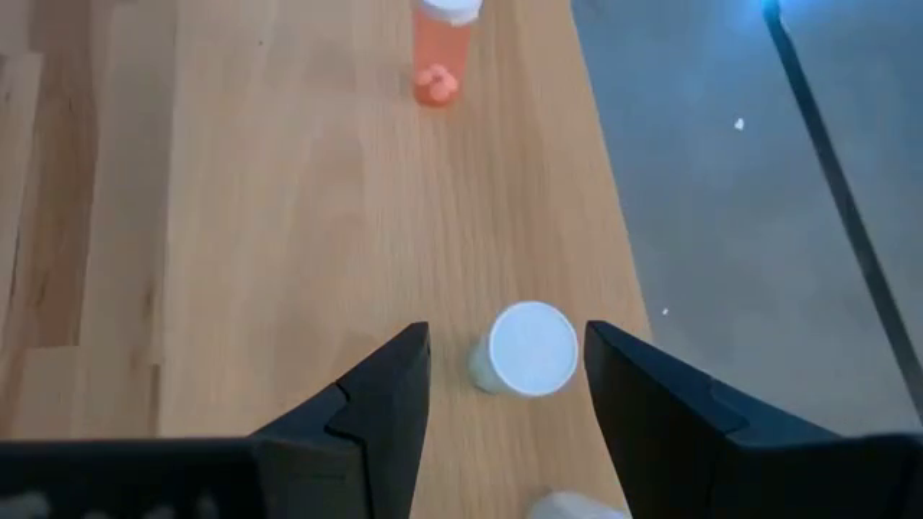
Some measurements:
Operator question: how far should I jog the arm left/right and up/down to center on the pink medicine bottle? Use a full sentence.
The gripper is lined up with the pink medicine bottle once it moves 0.021 m to the left and 0.069 m up.
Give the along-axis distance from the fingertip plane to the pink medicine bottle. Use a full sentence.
Along the tool axis, the pink medicine bottle sits beyond the tool tip by 0.113 m.
